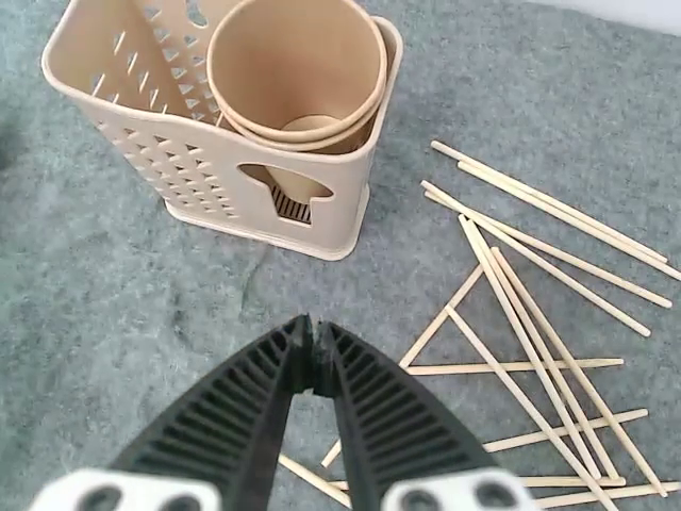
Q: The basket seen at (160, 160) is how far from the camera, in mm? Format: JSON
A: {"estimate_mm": 261}
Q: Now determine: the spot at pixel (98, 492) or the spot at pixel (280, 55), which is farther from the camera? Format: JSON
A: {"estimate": "spot at pixel (280, 55)"}
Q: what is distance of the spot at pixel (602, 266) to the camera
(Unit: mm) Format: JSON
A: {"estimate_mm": 358}
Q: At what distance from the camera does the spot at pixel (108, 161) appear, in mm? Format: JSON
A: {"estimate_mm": 386}
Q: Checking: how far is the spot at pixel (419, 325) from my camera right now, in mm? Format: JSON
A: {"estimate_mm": 344}
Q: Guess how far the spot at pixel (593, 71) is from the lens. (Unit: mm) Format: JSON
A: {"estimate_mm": 409}
